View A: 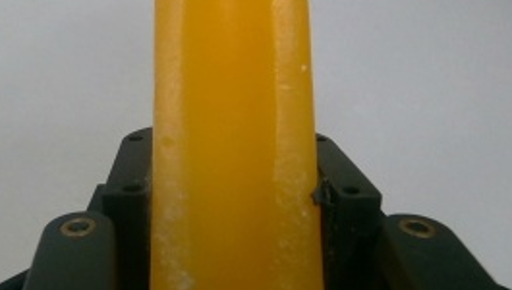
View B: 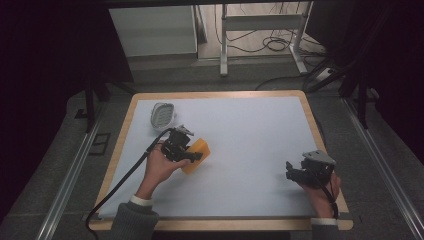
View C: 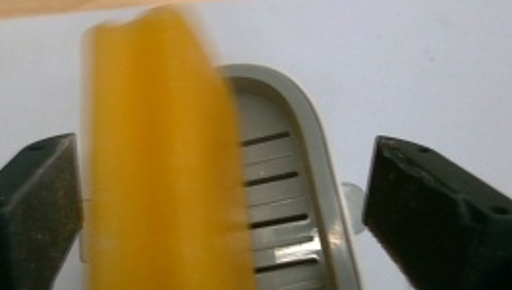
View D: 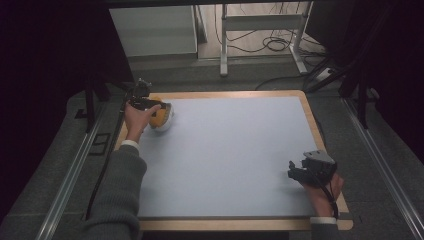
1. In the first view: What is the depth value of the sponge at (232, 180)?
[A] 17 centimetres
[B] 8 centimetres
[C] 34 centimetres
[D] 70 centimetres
[B] 8 centimetres
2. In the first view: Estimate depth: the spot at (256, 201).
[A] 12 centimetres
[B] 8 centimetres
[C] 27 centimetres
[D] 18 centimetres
[B] 8 centimetres
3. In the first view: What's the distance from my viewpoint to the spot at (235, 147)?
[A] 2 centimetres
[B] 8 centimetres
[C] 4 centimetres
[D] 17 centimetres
[B] 8 centimetres
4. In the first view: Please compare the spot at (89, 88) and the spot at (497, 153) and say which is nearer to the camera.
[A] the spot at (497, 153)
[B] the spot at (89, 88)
[B] the spot at (89, 88)
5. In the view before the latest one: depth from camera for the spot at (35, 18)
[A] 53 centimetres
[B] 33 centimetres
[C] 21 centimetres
[C] 21 centimetres
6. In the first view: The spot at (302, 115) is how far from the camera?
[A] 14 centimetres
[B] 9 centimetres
[B] 9 centimetres
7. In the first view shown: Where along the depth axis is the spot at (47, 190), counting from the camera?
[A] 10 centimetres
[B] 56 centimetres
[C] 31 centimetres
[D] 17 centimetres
[D] 17 centimetres
